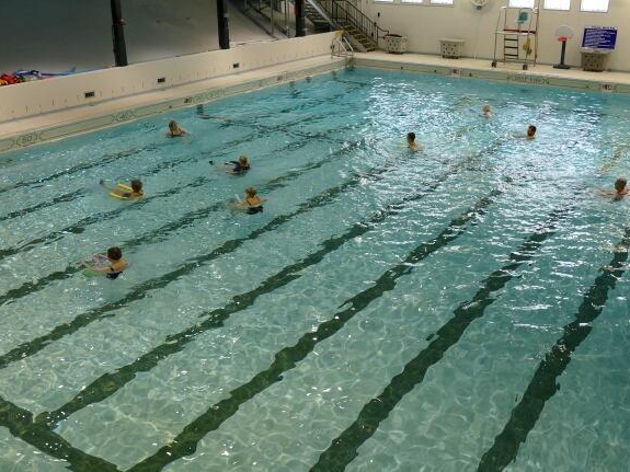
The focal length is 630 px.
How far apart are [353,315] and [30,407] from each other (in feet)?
8.86

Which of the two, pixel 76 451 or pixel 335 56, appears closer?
pixel 76 451

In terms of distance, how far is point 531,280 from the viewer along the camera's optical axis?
632 cm

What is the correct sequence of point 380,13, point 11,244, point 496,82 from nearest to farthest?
point 11,244 < point 496,82 < point 380,13

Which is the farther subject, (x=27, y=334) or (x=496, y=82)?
(x=496, y=82)

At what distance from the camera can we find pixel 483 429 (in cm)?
430

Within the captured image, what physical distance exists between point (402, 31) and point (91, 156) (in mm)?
11931

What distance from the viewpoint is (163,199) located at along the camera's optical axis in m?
8.27

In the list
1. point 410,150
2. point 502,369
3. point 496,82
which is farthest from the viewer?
point 496,82

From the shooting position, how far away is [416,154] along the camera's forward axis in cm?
1016

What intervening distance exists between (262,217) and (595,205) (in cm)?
423

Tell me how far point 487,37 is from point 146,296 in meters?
14.5

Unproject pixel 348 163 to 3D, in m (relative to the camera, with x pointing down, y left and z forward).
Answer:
(-1.12, -0.52, 9.81)

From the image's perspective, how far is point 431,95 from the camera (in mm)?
14423

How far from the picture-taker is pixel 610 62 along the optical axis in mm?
15853

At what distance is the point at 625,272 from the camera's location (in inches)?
254

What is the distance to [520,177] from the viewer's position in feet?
29.9

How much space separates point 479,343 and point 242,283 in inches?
91.9

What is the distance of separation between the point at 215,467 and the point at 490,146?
8.19 meters

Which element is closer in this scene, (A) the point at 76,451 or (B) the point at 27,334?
(A) the point at 76,451

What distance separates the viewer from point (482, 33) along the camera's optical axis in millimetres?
17581

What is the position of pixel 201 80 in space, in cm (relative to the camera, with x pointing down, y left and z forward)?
(-357, 262, 1449)

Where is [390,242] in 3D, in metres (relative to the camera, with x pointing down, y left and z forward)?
(0.07, -0.85, 7.13)
